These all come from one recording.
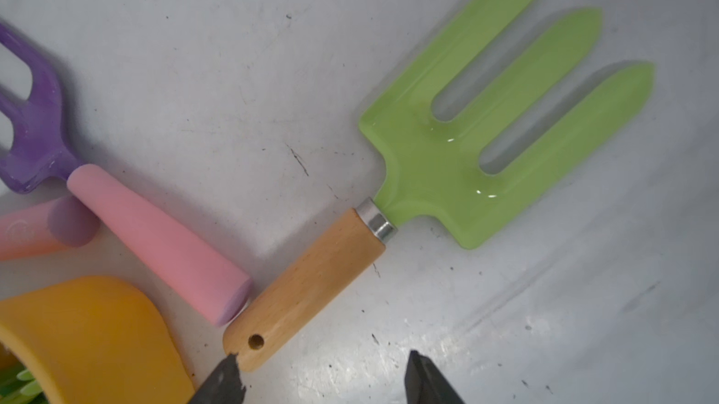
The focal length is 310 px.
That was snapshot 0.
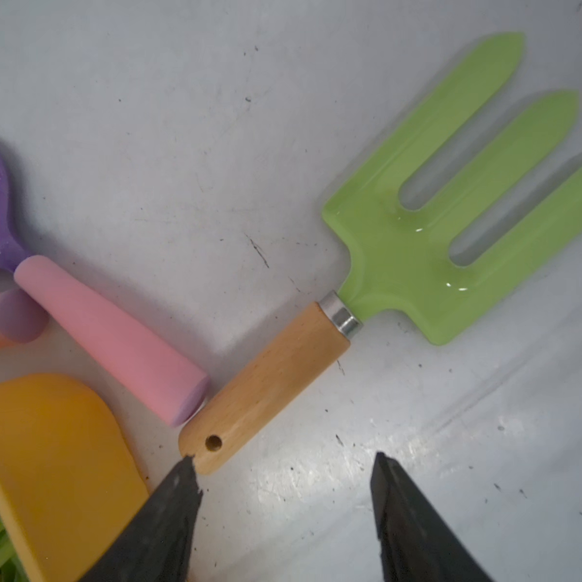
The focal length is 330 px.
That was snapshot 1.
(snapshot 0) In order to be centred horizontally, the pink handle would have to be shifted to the right.
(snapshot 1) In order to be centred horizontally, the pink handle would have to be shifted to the right.
